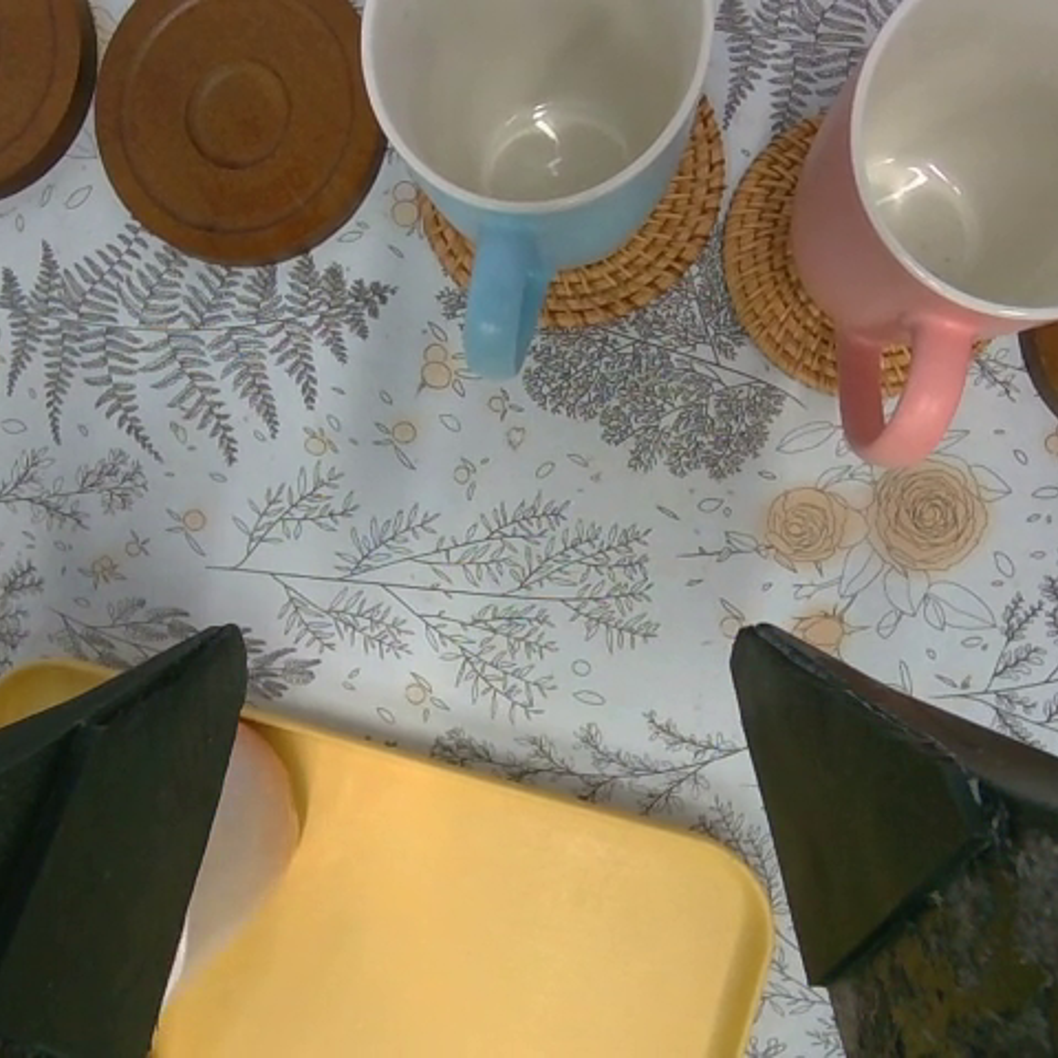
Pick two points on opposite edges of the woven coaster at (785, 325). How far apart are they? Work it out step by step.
Real size ≈ 7.5 cm
Edges: (768, 147), (783, 369)
Size in pixels = √((783 − 768)² + (369 − 147)²) = 223 px
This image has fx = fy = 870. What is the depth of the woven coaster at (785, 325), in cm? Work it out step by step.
Depth = focal length × real size / size in pixels = 870 × 7.5 / 223 = 29.3 cm
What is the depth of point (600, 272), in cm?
29.9
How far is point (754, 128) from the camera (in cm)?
29.6
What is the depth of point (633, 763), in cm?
31.2
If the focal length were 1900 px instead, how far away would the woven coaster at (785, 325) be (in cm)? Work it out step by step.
Depth = focal length × real size / size in pixels = 1900 × 7.5 / 223 = 63.9 cm
